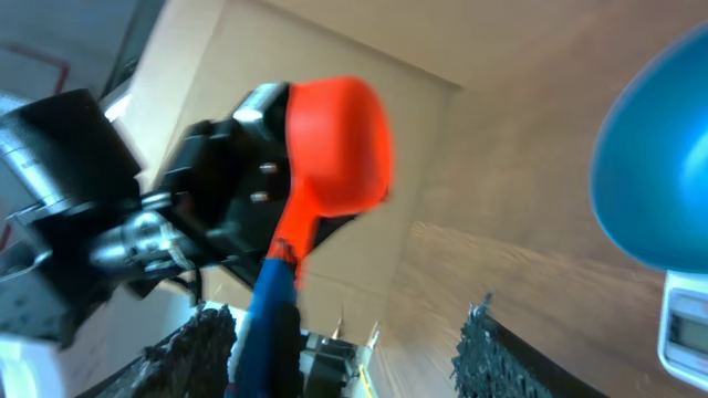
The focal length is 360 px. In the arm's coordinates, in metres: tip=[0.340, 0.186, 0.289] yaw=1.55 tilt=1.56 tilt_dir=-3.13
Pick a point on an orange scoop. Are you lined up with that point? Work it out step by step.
Orange scoop: at (337, 133)
Where the gripper would land if it went straight down: right of the image
Error right in the image: about 0.029 m (measured parallel to the ground, though from here the point appears left of the landing spot)
Error up in the image: about 0.070 m
Image right, in the arm's axes = (cos(yaw), sin(yaw)) = (cos(1.55), sin(1.55)) = (0.021, 1.000)
Image up, in the arm's axes = (-sin(yaw), cos(yaw)) = (-1.000, 0.021)
Move = error right * image right + error up * image up = 0.029 * (0.021, 1.000) + 0.070 * (-1.000, 0.021) = (-0.069, 0.030) m
Target = tip + move = (0.340, 0.186) + (-0.069, 0.030) = (0.271, 0.216) m
Length of the move = sqrt((-0.069)^2 + 0.030^2) = 0.075 m
Lined up (within 0.02 m)? 0.075 >= 0.02, so no
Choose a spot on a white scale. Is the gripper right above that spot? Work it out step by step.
White scale: at (684, 307)
Where the gripper would land if it went straight down: right of the image
Error right in the image: about -0.017 m
Error up in the image: about 0.134 m
Image right, in the arm's axes = (cos(yaw), sin(yaw)) = (cos(1.55), sin(1.55)) = (0.021, 1.000)
Image up, in the arm's axes = (-sin(yaw), cos(yaw)) = (-1.000, 0.021)
Move = error right * image right + error up * image up = -0.017 * (0.021, 1.000) + 0.134 * (-1.000, 0.021) = (-0.134, -0.014) m
Target = tip + move = (0.340, 0.186) + (-0.134, -0.014) = (0.206, 0.172) m
Length of the move = sqrt((-0.134)^2 + (-0.014)^2) = 0.135 m
Lined up (within 0.02 m)? 0.135 >= 0.02, so no
